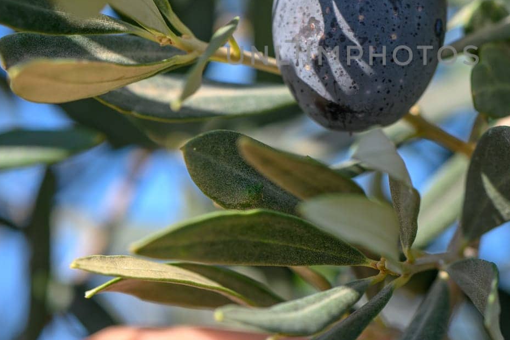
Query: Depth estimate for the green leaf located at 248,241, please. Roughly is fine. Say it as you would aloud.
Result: Thirteen centimetres
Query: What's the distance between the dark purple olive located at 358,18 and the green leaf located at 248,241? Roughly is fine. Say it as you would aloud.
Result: Three centimetres
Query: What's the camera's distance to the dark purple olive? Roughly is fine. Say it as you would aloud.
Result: Fourteen centimetres
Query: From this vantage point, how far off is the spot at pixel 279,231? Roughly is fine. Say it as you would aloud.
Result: Fourteen centimetres
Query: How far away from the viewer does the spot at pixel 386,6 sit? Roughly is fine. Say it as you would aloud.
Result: Fourteen centimetres
